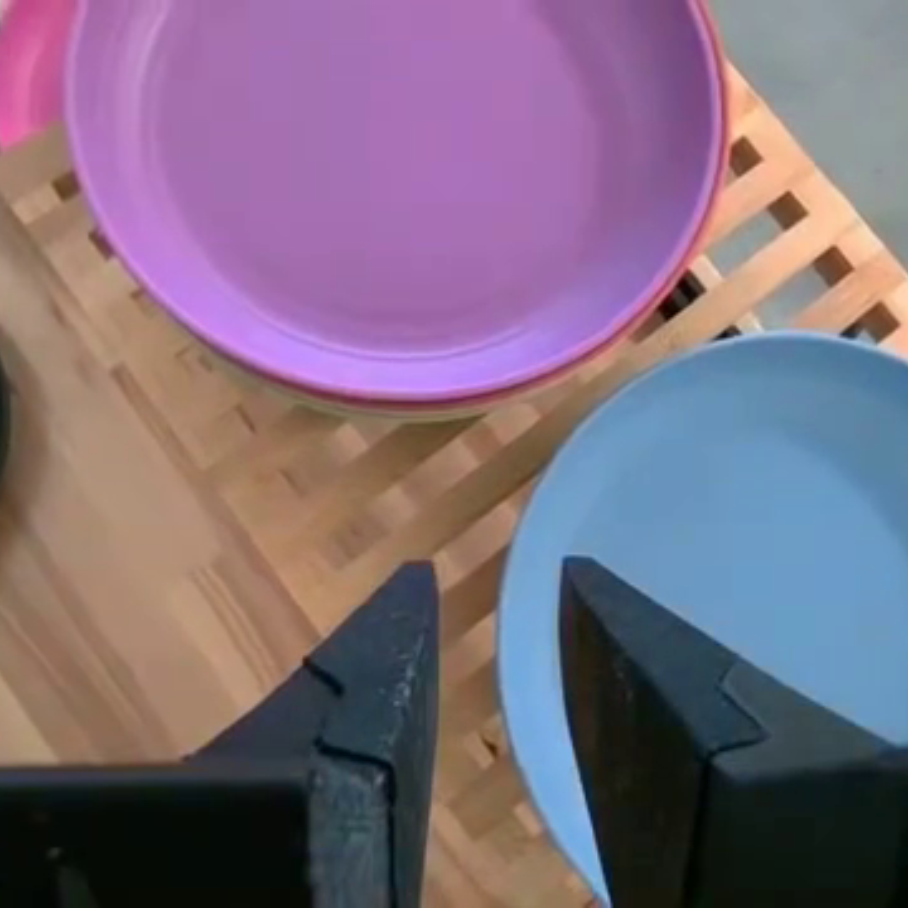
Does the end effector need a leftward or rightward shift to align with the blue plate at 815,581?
Confirmed: right.
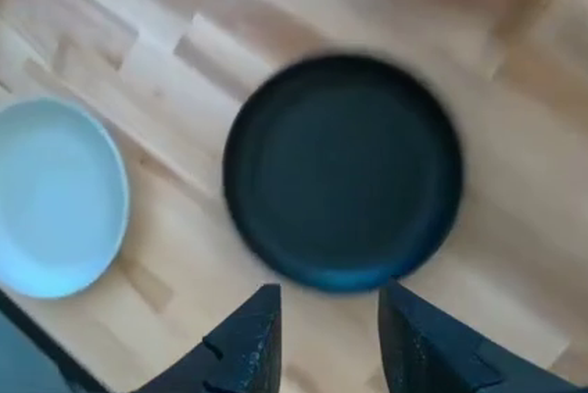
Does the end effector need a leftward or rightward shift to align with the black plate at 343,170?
Confirmed: right.
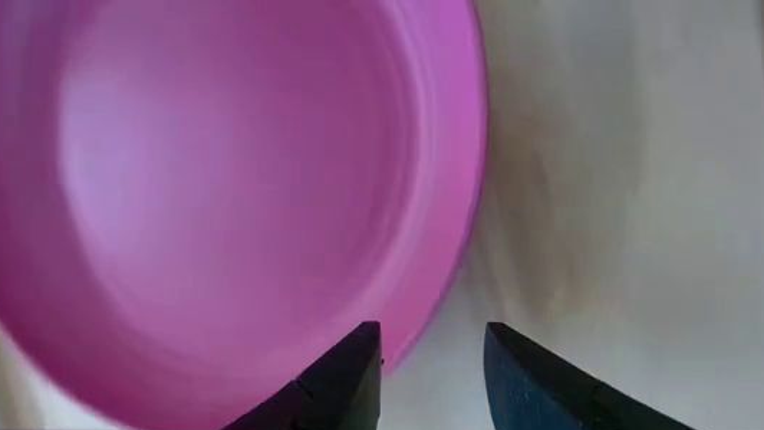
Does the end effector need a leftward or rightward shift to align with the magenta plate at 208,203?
Confirmed: left.
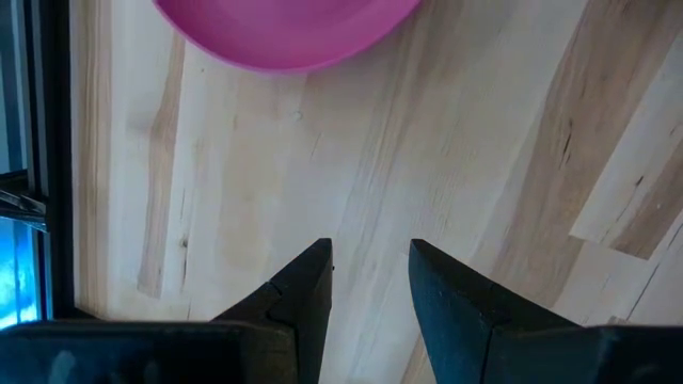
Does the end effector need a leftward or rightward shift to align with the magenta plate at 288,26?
Confirmed: left.
